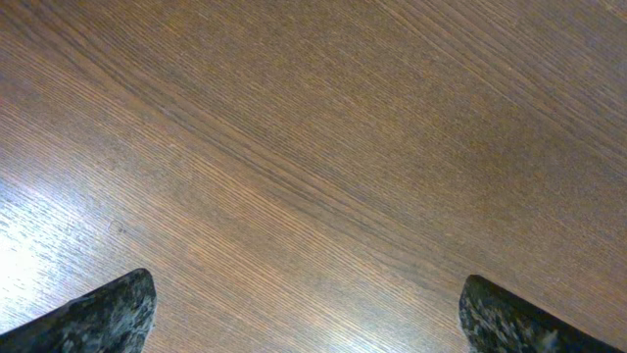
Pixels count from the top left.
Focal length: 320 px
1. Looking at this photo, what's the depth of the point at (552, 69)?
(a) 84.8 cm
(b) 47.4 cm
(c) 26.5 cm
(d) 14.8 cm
(c)
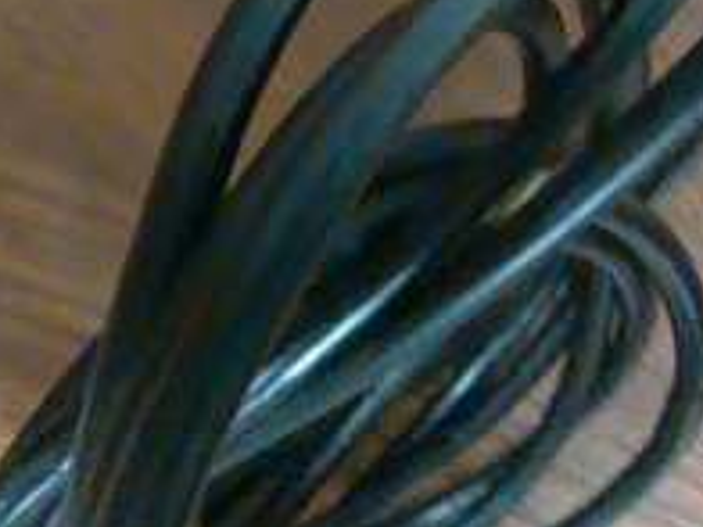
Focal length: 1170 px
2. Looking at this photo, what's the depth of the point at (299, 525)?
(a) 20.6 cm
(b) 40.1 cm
(a)
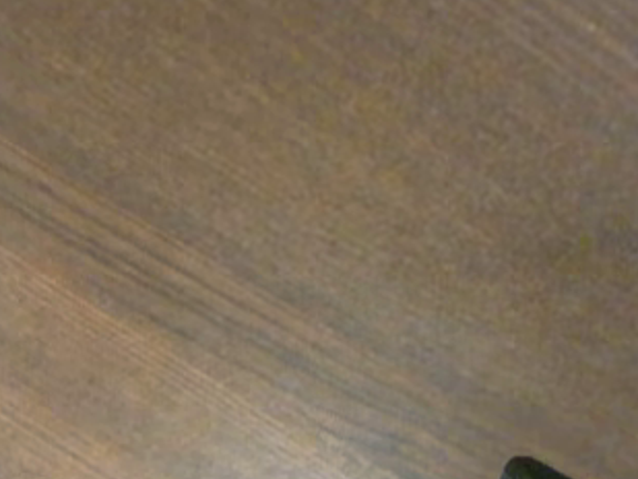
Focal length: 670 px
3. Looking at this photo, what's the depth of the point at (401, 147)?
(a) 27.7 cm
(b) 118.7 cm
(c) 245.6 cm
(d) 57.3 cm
(a)
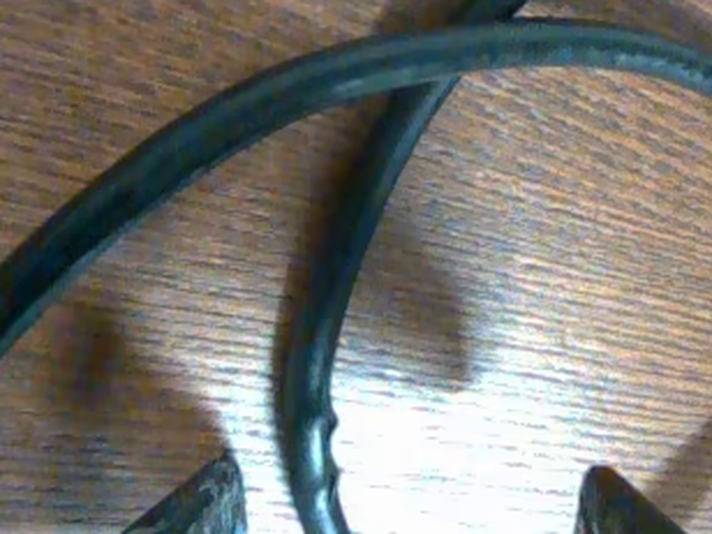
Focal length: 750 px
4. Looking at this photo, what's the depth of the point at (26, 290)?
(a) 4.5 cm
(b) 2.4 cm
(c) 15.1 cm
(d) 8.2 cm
(d)
